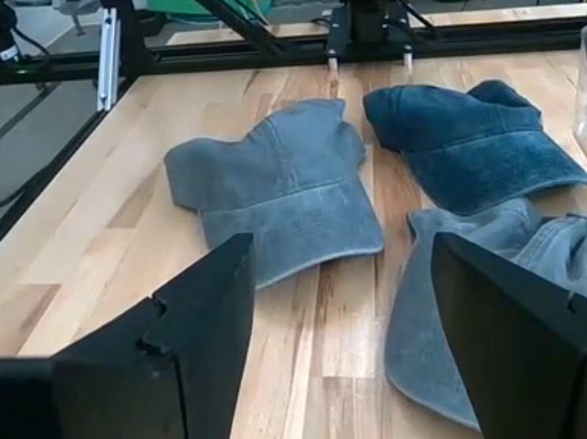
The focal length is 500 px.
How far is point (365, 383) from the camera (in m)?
0.317
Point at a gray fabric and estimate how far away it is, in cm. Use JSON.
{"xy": [270, 186], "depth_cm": 41.0}
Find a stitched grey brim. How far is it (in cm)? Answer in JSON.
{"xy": [314, 226], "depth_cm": 38.3}
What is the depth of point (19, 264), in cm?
44.6
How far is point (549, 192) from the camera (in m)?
0.446
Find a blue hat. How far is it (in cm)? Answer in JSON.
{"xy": [484, 157], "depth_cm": 43.3}
